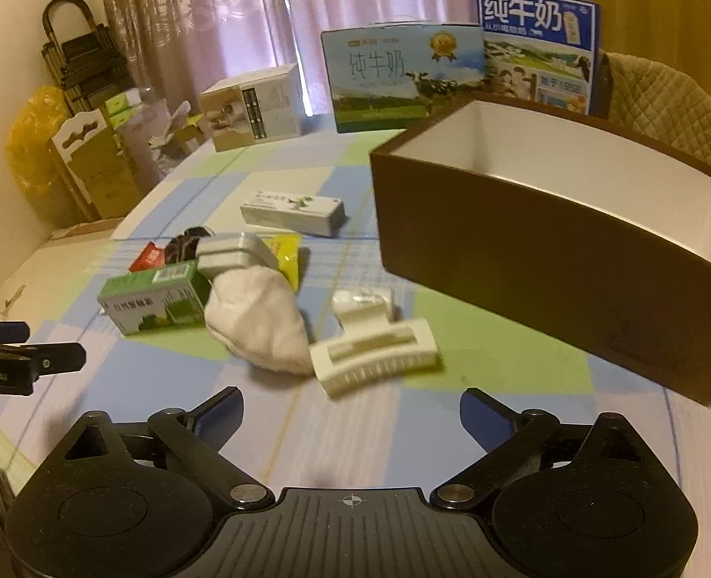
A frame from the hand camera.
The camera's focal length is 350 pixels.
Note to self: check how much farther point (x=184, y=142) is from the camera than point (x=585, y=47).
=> 68.9cm
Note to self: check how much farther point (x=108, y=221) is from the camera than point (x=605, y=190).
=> 76.8cm
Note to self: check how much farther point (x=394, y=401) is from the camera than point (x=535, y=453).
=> 17.0cm
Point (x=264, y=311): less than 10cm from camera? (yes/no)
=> No
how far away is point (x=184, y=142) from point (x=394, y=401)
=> 120.4cm
